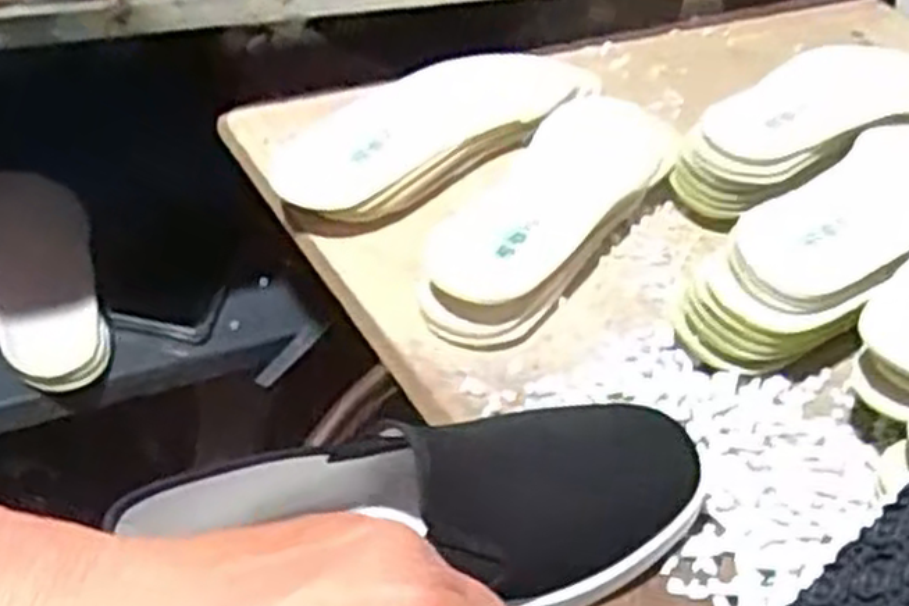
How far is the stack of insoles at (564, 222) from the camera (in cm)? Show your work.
Opposite edges: (432, 333), (651, 114)
Actual size ~ 18.1 cm
Size in the image = sqrt((651 - 432)**2 + (333 - 114)**2) = 310 px
Focal length ~ 1030 px
Distance = focal length * actual size / size in the image = 1030 * 18.1 / 310 = 60.1 cm
